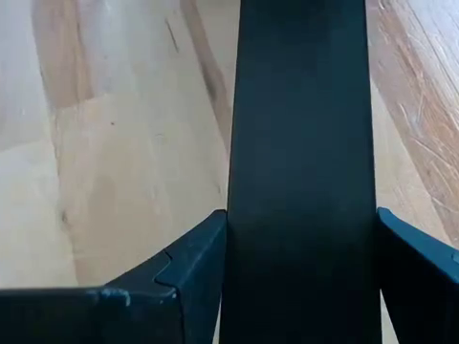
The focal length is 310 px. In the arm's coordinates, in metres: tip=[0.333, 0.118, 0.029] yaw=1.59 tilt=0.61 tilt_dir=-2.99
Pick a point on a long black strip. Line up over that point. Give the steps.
Long black strip: pixel (301, 288)
Going straight down, the gripper lands at: (300, 225)
Error right in the picture ≈ 0.001 m
Error up in the picture ≈ -0.019 m
Picture right, in the arm's axes = (cos(yaw), sin(yaw)) = (cos(1.59), sin(1.59)) = (-0.019, 1.000)
Picture up, in the arm's axes = (-sin(yaw), cos(yaw)) = (-1.000, -0.019)
Move = error right · picture right + error up · picture up = 0.001 · (-0.019, 1.000) + (-0.019) · (-1.000, -0.019) = (0.019, 0.001) m
Goal = tip + move = (0.333, 0.118) + (0.019, 0.001) = (0.352, 0.119) m
Distance to move = √(0.019² + 0.001²) = 0.019 m
Lined up before moving (within 0.02 m)? 0.019 < 0.02, so yes
